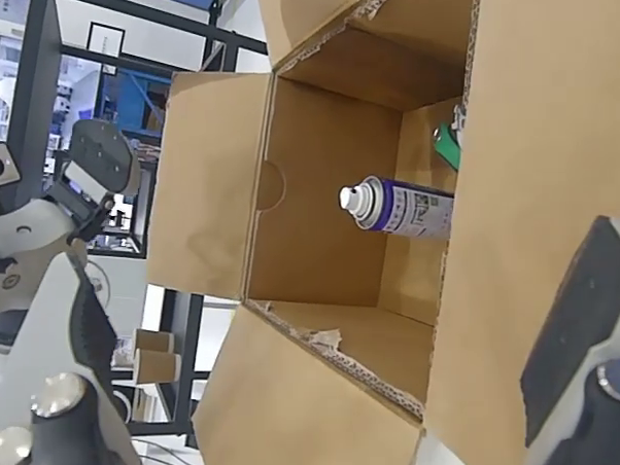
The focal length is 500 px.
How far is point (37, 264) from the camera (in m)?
0.313
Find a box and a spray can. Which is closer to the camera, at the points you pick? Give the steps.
Box: at (577, 7), depth ≈ 15.6 cm
Spray can: at (393, 207), depth ≈ 39.1 cm
Comparison: 15.6 < 39.1
Answer: box
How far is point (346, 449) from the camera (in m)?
0.254
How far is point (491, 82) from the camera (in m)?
0.203
